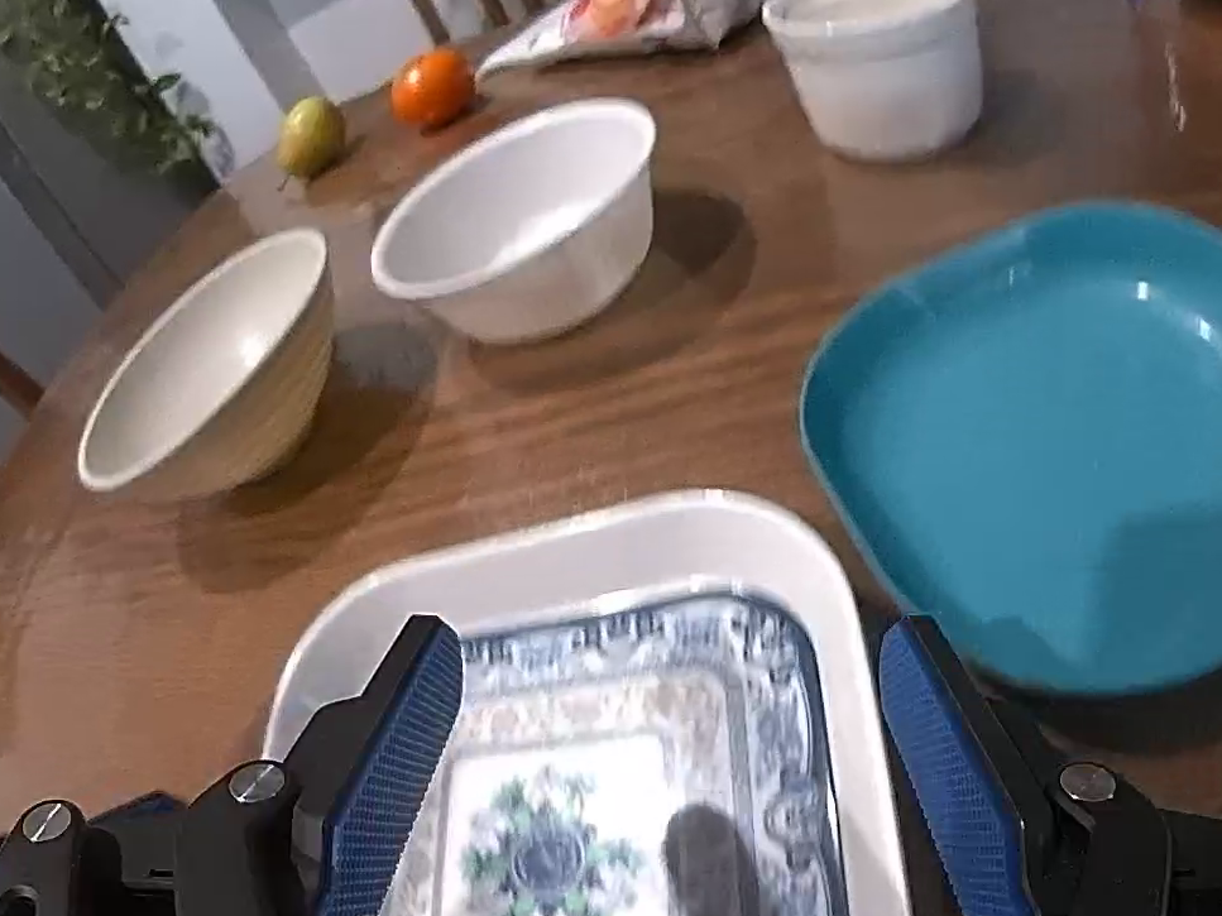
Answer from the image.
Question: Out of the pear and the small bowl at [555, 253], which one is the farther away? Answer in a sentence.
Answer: That would be the pear.

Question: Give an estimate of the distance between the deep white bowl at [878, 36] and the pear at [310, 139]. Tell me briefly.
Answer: About 44 centimeters, straight-line.

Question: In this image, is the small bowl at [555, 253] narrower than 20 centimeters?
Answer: Yes.

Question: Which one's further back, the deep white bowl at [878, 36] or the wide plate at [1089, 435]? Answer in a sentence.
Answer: It's the deep white bowl.

